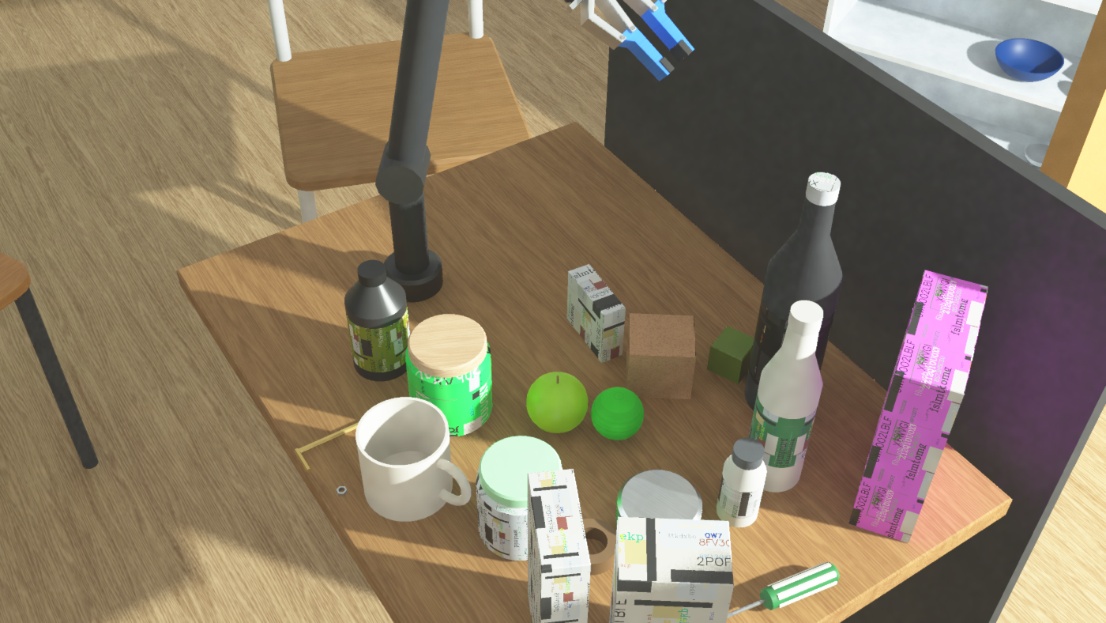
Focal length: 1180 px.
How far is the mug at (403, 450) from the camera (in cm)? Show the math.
Physical size ≈ 12.4 cm
Opposite edges: (386, 400), (426, 517)
Size in the image = √((426 - 386)² + (517 - 400)²) = 124 px
Distance = focal length · physical size / size in the image = 1180 · 12.4 / 124 = 118.0 cm
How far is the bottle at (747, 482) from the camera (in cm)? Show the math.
Physical size ≈ 4.1 cm
Opposite edges: (722, 478), (763, 486)
Size in the image = √((763 - 722)² + (486 - 478)²) = 42 px
Distance = focal length · physical size / size in the image = 1180 · 4.1 / 42 = 115.2 cm
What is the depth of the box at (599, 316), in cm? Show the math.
Physical size ≈ 10.2 cm
Opposite edges: (568, 276), (622, 346)
Size in the image = √((622 - 568)² + (346 - 276)²) = 88 px
Distance = focal length · physical size / size in the image = 1180 · 10.2 / 88 = 136.8 cm
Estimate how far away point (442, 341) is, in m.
1.230
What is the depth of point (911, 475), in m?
1.120
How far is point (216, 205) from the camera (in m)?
2.697
